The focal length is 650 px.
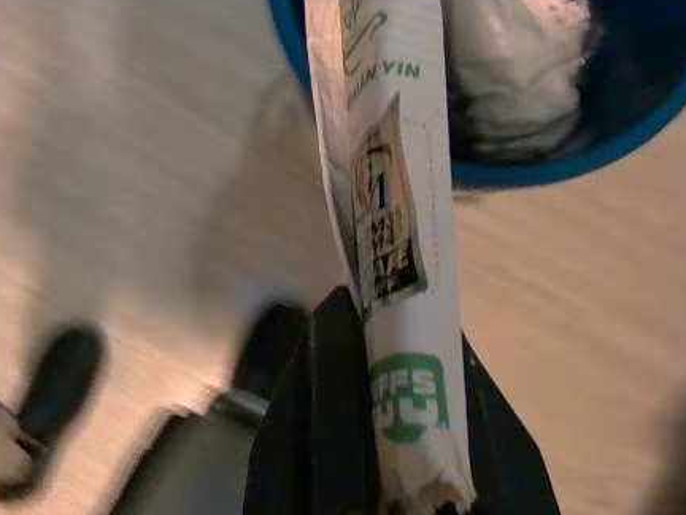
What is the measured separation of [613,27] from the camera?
0.498 metres

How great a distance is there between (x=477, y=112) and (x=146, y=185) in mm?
339

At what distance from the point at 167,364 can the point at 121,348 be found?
49mm

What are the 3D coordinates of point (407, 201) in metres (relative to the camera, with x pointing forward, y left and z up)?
(0.074, -0.007, 0.007)

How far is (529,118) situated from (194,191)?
0.333 m

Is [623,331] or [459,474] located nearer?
[459,474]

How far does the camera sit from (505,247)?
64.9 cm

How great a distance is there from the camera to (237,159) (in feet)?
2.126

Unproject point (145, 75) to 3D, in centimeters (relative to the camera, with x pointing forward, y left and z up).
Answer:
(65.3, 20.6, 19.0)

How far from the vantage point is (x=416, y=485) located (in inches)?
2.66

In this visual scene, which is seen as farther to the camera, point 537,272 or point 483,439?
point 537,272

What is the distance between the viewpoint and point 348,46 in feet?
0.293

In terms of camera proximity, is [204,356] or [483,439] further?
[204,356]

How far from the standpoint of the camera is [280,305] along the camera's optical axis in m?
0.643

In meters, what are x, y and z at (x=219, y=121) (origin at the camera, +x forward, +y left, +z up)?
(0.650, 0.127, 0.140)

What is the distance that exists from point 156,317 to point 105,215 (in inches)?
4.57

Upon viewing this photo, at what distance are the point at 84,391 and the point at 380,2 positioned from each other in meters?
0.614

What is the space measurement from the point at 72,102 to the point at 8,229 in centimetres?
14.6

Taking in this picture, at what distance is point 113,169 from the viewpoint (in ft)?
2.115

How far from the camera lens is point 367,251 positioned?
0.257 ft

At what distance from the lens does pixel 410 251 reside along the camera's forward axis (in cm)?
7.2
